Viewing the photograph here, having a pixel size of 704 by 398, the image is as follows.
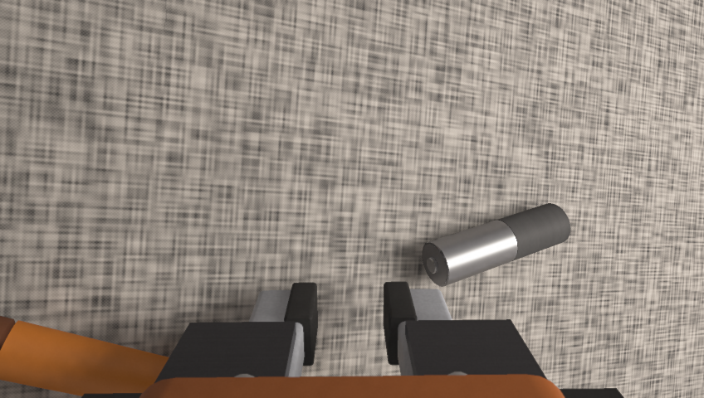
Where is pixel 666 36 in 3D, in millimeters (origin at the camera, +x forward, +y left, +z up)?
(194, -128, 66)

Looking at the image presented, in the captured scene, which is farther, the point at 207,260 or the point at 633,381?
the point at 633,381

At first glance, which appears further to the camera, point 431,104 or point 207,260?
point 431,104

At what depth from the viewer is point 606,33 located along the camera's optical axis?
0.593 feet

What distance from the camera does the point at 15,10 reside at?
10.7 cm

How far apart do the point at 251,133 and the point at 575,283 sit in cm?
13.3

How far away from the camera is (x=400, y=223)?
0.15 metres

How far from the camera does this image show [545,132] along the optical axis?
0.560 feet

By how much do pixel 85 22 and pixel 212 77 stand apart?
3.1cm

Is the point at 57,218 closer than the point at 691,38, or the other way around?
the point at 57,218

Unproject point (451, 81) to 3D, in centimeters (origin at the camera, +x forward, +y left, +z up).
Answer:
(15.4, -3.2, 3.8)

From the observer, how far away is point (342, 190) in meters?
0.14

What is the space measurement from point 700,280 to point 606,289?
0.06m

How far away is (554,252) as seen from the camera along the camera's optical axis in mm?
175

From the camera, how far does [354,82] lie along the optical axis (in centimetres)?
14.1

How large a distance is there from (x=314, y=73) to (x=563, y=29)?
0.10m

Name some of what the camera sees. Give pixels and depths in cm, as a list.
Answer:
- marker [72, 361]: 10.4 cm
- battery [494, 244]: 14.6 cm

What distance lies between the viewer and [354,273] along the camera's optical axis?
143 millimetres
